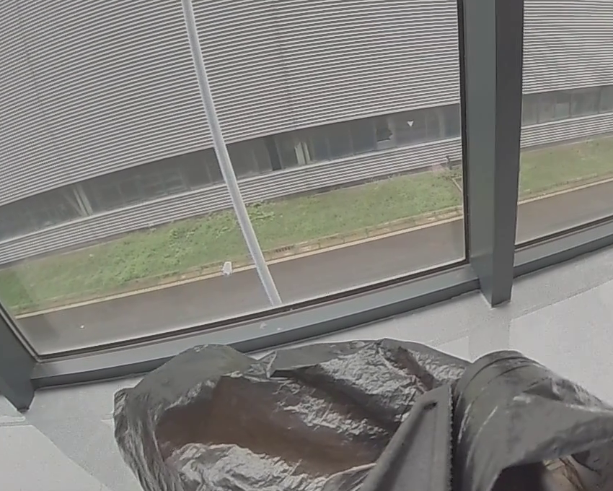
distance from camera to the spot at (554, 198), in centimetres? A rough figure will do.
87
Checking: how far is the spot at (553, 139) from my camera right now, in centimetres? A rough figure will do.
78
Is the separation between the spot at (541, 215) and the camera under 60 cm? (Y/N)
N
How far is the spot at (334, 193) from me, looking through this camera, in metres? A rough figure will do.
0.84
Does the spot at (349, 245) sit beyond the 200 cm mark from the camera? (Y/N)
N
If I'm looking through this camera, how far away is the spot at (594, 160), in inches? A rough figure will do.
32
